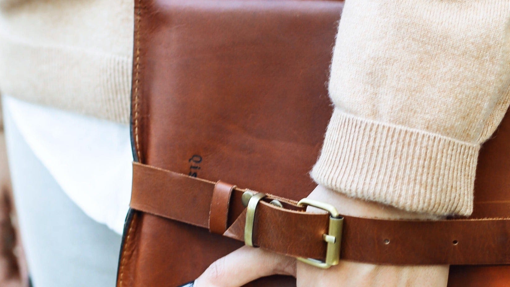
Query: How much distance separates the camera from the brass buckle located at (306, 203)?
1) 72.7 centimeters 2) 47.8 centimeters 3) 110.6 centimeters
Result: 1) 72.7 centimeters
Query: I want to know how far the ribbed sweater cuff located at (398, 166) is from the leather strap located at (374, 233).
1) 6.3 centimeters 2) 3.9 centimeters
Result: 2) 3.9 centimeters
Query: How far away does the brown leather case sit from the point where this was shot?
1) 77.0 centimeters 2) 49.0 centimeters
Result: 1) 77.0 centimeters
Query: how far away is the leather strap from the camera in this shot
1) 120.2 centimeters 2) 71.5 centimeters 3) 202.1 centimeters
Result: 2) 71.5 centimeters
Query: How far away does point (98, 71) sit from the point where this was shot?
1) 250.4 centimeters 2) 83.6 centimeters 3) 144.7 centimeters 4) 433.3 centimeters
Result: 2) 83.6 centimeters
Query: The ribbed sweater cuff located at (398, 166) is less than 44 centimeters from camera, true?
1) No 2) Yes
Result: 1) No
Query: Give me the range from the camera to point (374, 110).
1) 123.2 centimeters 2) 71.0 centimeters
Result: 2) 71.0 centimeters
